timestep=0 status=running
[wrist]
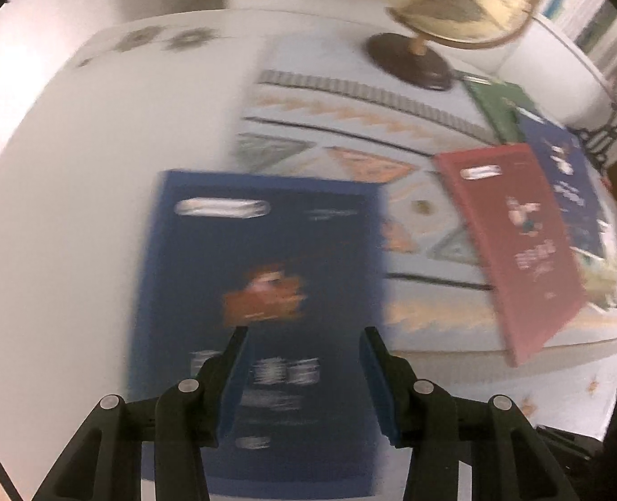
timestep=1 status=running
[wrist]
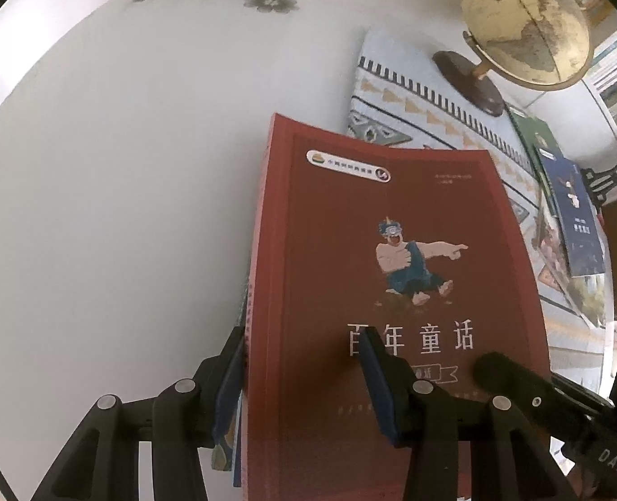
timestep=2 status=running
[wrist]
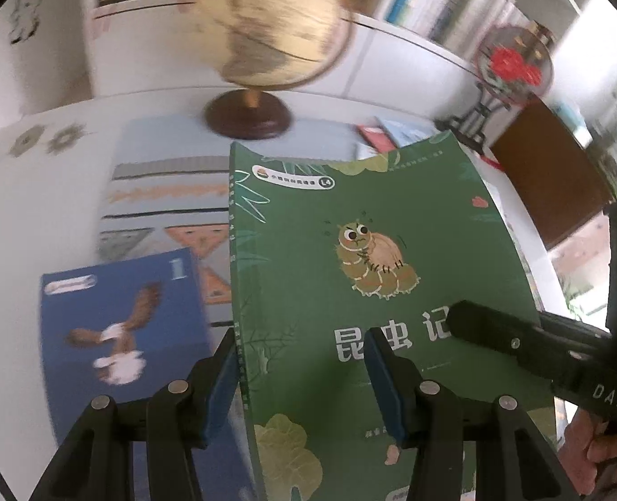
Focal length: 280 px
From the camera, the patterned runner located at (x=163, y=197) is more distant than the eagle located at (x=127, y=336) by eleven centimetres.
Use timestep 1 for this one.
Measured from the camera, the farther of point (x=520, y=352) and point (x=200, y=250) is point (x=200, y=250).
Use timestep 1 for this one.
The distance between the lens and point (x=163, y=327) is fourteen centimetres.
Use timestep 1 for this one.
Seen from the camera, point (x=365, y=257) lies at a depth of fourteen centimetres.
